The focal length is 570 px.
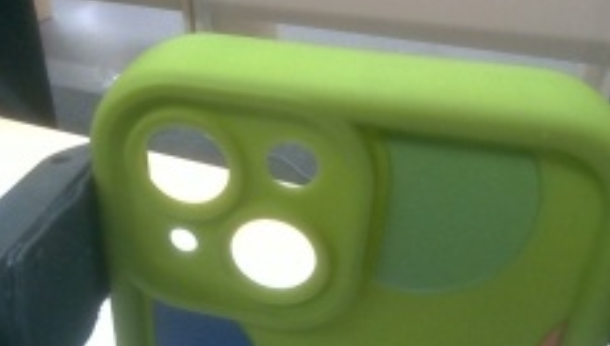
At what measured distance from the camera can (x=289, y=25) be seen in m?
1.697

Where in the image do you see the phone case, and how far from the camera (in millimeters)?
(371, 262), 86 millimeters

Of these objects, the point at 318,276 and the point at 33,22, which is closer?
the point at 318,276

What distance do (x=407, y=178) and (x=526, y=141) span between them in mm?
16

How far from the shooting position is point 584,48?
1.469 meters

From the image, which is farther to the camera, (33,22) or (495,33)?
(495,33)

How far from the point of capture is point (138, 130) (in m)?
0.081

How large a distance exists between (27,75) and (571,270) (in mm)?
1533

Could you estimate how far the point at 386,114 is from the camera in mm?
75

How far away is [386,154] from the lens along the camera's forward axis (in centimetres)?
7.8

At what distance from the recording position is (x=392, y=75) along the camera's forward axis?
3.06 inches

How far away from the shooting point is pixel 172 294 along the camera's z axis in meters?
0.092

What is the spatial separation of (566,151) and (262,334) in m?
0.053

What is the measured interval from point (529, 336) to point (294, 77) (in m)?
0.051

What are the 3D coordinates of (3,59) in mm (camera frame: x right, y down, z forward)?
(-758, -286, 1392)

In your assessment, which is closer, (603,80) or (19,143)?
(19,143)

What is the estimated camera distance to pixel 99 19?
8.203 feet

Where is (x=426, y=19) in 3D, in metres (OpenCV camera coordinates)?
(0.331, -0.420, 1.558)
